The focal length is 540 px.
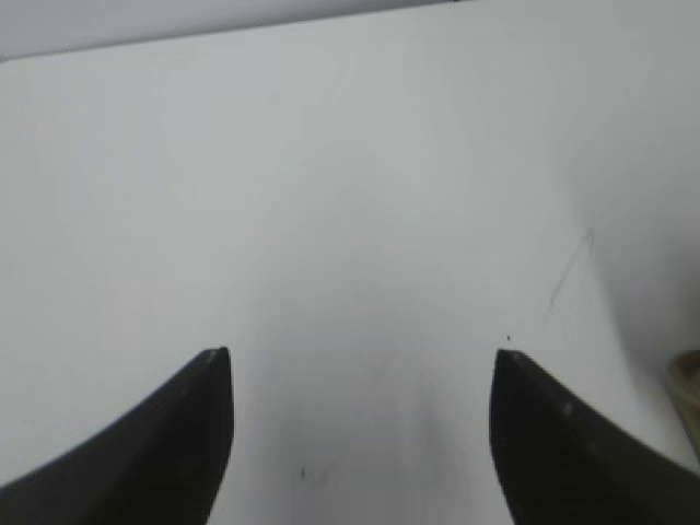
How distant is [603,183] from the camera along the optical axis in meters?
0.289

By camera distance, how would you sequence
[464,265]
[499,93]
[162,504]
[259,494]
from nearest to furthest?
[162,504]
[259,494]
[464,265]
[499,93]

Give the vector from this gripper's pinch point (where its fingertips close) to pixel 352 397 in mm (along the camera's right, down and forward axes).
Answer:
(-1, 42, 139)

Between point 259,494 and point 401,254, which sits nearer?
point 259,494

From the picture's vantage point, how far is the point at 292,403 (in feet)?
0.860

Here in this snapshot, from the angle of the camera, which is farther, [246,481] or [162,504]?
[246,481]

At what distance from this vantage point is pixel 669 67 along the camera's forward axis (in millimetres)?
314

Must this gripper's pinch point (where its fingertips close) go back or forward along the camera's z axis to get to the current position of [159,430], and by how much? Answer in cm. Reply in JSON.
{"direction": "back", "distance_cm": 3.7}

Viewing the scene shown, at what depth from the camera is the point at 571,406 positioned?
0.091 metres

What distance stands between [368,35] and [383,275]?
17.3 centimetres

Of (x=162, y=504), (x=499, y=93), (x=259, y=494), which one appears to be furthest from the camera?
(x=499, y=93)

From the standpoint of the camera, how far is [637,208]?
0.280m

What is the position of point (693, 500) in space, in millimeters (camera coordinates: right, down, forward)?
(42, 31, 66)

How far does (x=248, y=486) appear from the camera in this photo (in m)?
0.249

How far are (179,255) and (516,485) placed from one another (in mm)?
244

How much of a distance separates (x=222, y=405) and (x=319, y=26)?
0.316 meters

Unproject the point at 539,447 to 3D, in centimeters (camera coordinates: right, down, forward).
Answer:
(3.2, 3.4, 9.1)

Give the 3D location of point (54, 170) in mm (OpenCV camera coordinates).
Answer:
(-189, -48, 347)

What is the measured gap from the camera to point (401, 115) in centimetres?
32.7

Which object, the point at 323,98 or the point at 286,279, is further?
the point at 323,98

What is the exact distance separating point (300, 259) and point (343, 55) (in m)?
0.148

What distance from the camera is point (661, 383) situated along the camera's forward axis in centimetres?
24.3

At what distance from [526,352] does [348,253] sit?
10.3 centimetres

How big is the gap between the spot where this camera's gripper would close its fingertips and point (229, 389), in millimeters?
29

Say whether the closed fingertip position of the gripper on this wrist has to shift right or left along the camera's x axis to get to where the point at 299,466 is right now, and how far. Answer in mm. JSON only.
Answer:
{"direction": "left", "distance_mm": 26}

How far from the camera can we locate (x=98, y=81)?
0.377 metres

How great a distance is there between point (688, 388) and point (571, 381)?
0.046m
